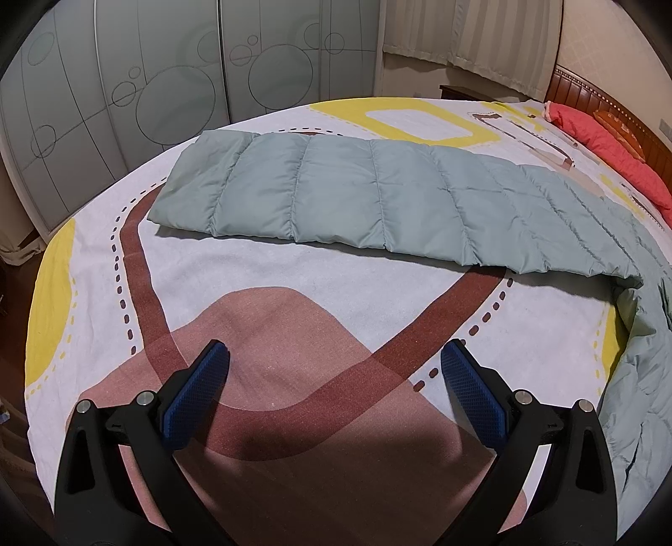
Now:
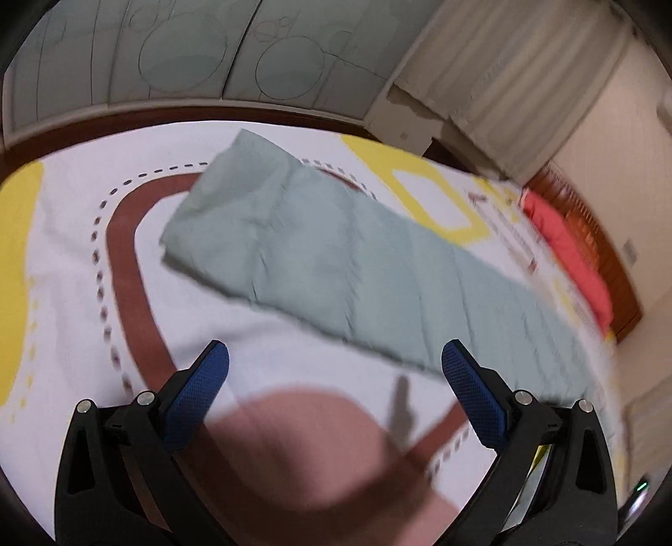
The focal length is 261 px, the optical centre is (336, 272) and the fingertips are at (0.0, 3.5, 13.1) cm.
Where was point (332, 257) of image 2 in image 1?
[277, 183]
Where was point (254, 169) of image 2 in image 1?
[212, 151]
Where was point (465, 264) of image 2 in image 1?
[446, 157]
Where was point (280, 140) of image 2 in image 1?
[245, 127]
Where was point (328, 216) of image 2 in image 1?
[275, 158]
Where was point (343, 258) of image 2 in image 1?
[289, 181]
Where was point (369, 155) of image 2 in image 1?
[339, 109]
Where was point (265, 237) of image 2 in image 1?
[222, 189]
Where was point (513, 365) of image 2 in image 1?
[536, 242]
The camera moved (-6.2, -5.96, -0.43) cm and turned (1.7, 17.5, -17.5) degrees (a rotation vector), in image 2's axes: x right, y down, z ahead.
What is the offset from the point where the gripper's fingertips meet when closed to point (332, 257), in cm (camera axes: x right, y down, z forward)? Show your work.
In image 1: (277, 183)
Lens distortion: small
With the camera's turn undone = (277, 183) rotated by (-1.7, -17.5, 17.5) degrees = (220, 155)
Disparity in x = 220 - 332 = -112 px
Pixels from centre = 220 - 336 = -116 px
Depth = (focal length * move right - pixels from centre * move ahead) / disparity = (261 * (-6.2) - (-116) * (-0.43)) / (-112) = (-1618.2 - 49.88) / (-112) = -1668.08 / (-112) = 14.9 cm
Right of the camera = (x - centre x) * depth / focal length = (332 - 336) * 14.9 / 261 = -0.2 cm
Down from the camera = (y - centre y) * depth / focal length = (257 - 272) * 14.9 / 261 = -0.9 cm
Offset = (right, down, depth) - fingertips = (-0.2, -0.9, 14.9) - (0.0, 3.5, 13.1) = (-0.2, -4.4, 1.8) cm
Between the fingers? no
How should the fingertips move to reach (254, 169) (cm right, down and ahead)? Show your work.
In image 1: (212, 151)
Lens distortion: too large to triangulate
Depth by eye ~ 14.9 cm
Right of the camera ~ -5.2 cm
Down from the camera ~ -6.5 cm
Offset = (right, down, depth) - fingertips = (-5.2, -6.5, 14.9) - (0.0, 3.5, 13.1) = (-5.2, -10.0, 1.8) cm
Between the fingers? no
